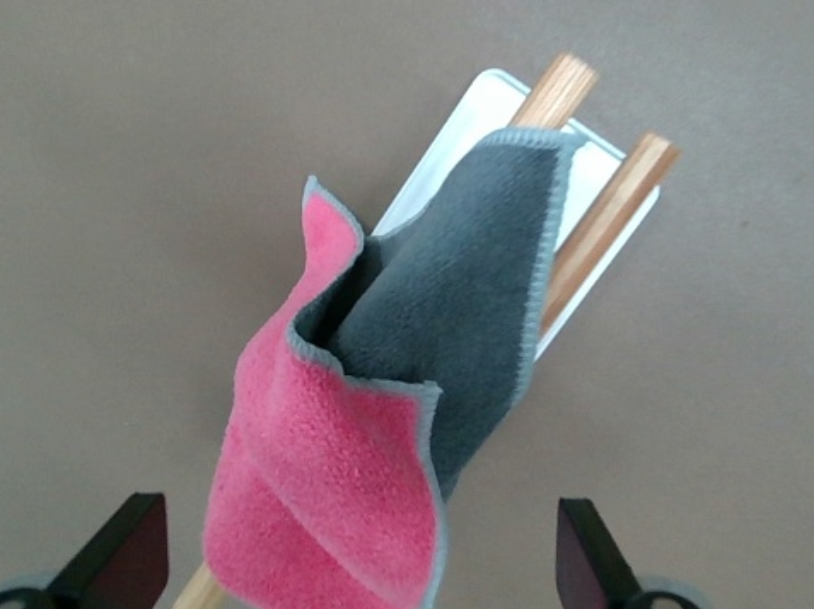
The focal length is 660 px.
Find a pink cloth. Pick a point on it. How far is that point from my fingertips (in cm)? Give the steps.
Where the fingertips would meet: pixel (364, 509), depth ≈ 16.4 cm
Pink cloth: pixel (323, 529), depth ≈ 20.6 cm
Forward = object depth − fingertip depth = 20.6 − 16.4 = 4.2 cm
Right of the fingertips ≈ -1.6 cm
Down from the fingertips ≈ 2.2 cm
Distance = √(forward² + right² + down²) = √(4.2² + (-1.6)² + 2.2²) = 5.0 cm
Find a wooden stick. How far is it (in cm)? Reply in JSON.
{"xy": [642, 171], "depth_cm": 22.3}
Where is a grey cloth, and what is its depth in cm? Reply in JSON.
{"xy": [437, 304], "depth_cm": 20.9}
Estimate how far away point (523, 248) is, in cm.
20.6
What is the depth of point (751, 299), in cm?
32.5
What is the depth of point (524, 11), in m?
0.32
